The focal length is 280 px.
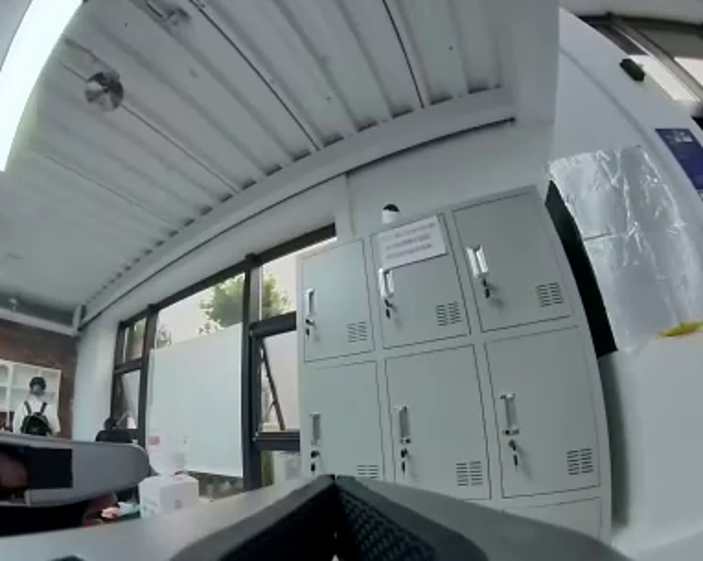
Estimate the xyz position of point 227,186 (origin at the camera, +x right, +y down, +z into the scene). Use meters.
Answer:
(-0.979, -0.788, 2.158)

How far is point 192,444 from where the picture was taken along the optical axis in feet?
6.68

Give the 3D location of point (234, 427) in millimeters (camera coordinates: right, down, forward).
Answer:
(-945, 1149, 1900)

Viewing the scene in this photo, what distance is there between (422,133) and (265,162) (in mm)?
1105

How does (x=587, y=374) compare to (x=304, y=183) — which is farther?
(x=304, y=183)

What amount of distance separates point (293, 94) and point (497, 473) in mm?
2053

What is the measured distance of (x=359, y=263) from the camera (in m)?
1.01

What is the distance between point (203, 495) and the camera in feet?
5.84

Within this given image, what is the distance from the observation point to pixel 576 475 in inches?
18.86

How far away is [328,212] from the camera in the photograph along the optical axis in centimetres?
209.9

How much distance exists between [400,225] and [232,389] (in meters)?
1.90

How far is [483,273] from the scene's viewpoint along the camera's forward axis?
0.81m

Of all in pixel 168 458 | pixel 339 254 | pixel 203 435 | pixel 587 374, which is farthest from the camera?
pixel 203 435

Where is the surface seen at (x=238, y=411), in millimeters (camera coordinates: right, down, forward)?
(-913, 1017, 1945)

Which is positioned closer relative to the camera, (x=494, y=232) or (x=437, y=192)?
(x=494, y=232)

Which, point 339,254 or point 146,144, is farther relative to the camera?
point 146,144

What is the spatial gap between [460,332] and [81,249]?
3622 millimetres

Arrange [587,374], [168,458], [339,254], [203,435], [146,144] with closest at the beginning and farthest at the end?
1. [587,374]
2. [339,254]
3. [168,458]
4. [146,144]
5. [203,435]

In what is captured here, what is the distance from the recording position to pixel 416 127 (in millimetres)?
1667

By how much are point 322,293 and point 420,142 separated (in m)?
1.27

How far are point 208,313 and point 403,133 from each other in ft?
7.59

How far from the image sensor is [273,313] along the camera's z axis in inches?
86.12

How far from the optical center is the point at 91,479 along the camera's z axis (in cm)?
8.6
